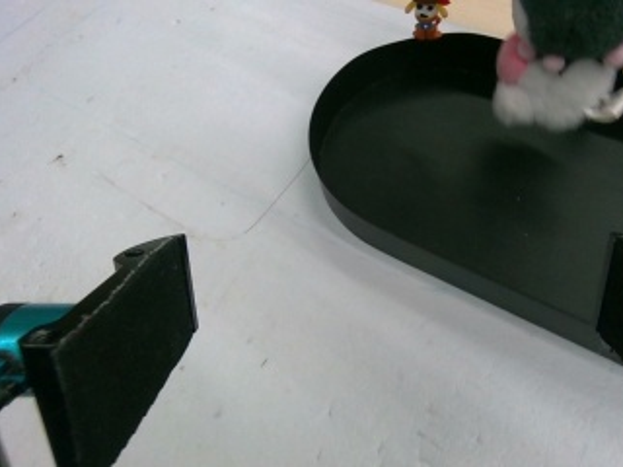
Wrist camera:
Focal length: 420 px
**Question:** Camera-to-surface at x=6, y=172 range?
[A] 32.5cm [B] 21.1cm
**Answer:** A

**Question:** Checking: how far is the surface at x=220, y=281 from my camera right now?
[A] 43.7cm [B] 24.9cm
**Answer:** B

**Question:** Is it the case that the surface at x=59, y=298 is closer to the camera than the surface at x=513, y=310?
[A] No [B] Yes
**Answer:** A

**Question:** Which is farther out, the surface at x=526, y=390 or the surface at x=6, y=113?
[A] the surface at x=6, y=113 [B] the surface at x=526, y=390
**Answer:** A

**Question:** From this vantage point, how far off is the surface at x=312, y=413?
[A] 7.4cm [B] 20.5cm [C] 12.3cm [D] 4.5cm
**Answer:** B

